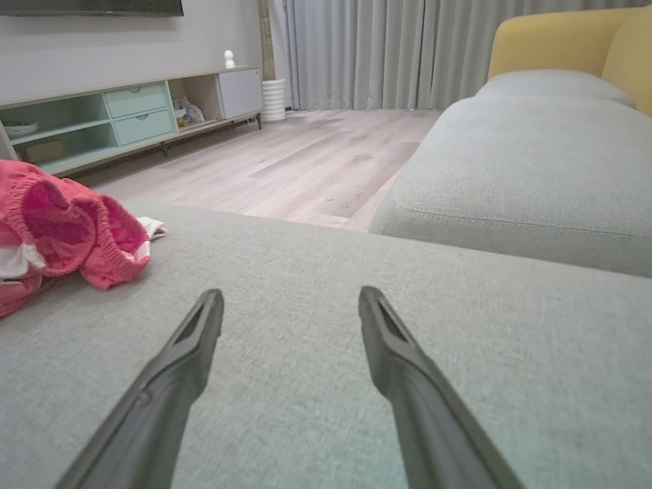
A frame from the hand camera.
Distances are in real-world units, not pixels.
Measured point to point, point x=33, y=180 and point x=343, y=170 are 1.68 m apart.
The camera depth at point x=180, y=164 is 2.17 m.
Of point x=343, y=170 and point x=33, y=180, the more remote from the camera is point x=343, y=170.
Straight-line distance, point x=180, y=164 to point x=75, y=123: 0.63 m.
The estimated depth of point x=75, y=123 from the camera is 1.82 m.
